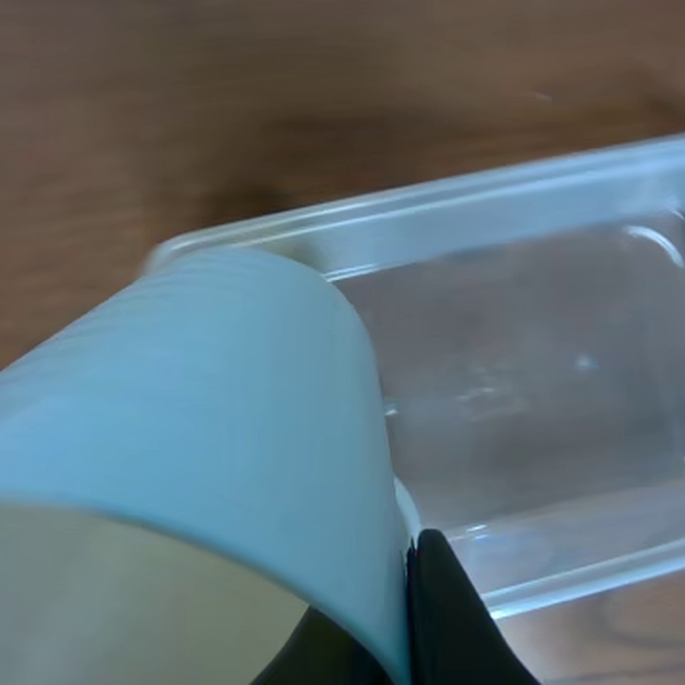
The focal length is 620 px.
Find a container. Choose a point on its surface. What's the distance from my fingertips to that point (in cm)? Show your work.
Where the fingertips would meet: at (383, 561), depth ≈ 9.5 cm
Container: at (606, 295), depth ≈ 37.5 cm
Forward = object depth - fingertip depth = 37.5 - 9.5 = 28.0 cm
Right of the fingertips ≈ 13.2 cm
Down from the fingertips ≈ -6.2 cm
Straight-line distance = √(forward² + right² + down²) = √(28.0² + 13.2² + (-6.2)²) = 31.6 cm
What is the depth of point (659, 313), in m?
0.377
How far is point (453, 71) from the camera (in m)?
0.379
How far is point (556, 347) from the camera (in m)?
0.369
